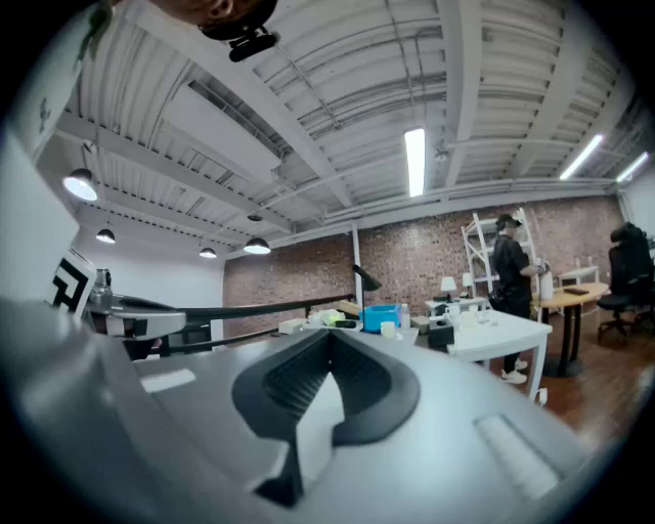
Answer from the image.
How far apart are the point at [218, 199] and the point at [357, 291] in real space, point to point?
Answer:
The distance is about 10.4 feet.
what is distance of the point at [218, 199] to the camera
Answer:
Somewhere near 7.8 feet.
What distance is the point at [228, 193] from the camera at?
Answer:
About 8.3 feet from the camera.
